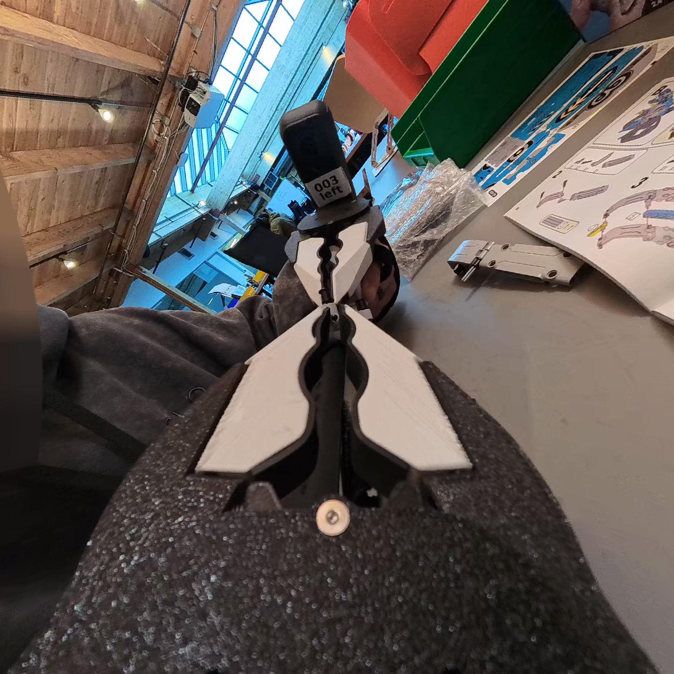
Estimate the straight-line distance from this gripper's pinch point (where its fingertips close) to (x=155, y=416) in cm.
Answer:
28.2

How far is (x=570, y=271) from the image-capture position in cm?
17.8

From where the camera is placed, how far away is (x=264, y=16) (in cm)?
474.7

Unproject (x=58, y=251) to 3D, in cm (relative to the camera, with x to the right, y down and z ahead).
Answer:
(-387.6, -118.4, 393.5)

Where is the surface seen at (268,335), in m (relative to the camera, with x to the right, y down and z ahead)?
(-0.105, -0.002, 0.432)

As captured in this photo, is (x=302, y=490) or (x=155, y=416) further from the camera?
(x=155, y=416)

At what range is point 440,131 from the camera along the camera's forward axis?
0.40m

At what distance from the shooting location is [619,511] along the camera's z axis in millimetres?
110

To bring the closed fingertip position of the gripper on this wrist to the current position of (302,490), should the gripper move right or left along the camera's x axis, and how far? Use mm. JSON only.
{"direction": "left", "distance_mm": 31}

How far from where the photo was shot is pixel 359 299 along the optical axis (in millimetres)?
228

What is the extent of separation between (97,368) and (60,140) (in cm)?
484.8

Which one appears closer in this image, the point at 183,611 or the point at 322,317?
the point at 183,611

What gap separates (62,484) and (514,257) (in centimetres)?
40.6

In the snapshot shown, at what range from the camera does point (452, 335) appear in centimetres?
24.3

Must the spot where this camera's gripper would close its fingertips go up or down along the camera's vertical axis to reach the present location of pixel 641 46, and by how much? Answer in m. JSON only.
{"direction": "up", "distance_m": 0.248}

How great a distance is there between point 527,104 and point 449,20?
0.28m

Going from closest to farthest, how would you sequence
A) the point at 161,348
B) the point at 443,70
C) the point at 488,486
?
the point at 488,486 < the point at 161,348 < the point at 443,70

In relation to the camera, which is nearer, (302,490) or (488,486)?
(488,486)

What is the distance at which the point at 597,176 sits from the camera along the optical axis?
204 millimetres

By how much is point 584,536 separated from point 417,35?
742mm

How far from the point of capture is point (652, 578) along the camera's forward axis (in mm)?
96

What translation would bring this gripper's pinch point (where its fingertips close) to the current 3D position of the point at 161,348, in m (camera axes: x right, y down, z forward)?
(-0.224, 0.029, 0.210)

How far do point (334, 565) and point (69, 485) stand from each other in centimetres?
30.6

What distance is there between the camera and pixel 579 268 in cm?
17.5

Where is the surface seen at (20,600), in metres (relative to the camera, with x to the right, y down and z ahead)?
(-0.211, 0.176, 0.189)

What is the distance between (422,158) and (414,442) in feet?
1.72

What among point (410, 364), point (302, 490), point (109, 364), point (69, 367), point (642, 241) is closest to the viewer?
point (410, 364)
